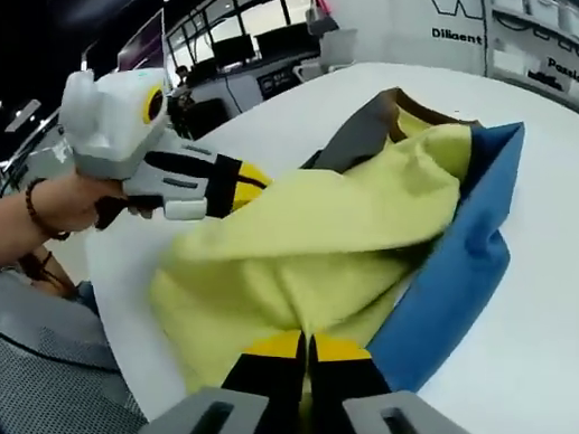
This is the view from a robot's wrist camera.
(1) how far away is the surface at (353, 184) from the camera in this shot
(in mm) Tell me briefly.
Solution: 152 millimeters from the camera.
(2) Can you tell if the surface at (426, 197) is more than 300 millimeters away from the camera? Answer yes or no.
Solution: no
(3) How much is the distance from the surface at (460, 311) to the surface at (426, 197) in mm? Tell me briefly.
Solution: It's about 83 millimeters.
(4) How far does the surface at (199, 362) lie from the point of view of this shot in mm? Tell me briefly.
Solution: Somewhere near 110 millimeters.
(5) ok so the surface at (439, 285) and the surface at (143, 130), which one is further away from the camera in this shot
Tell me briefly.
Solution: The surface at (143, 130) sits farther back.
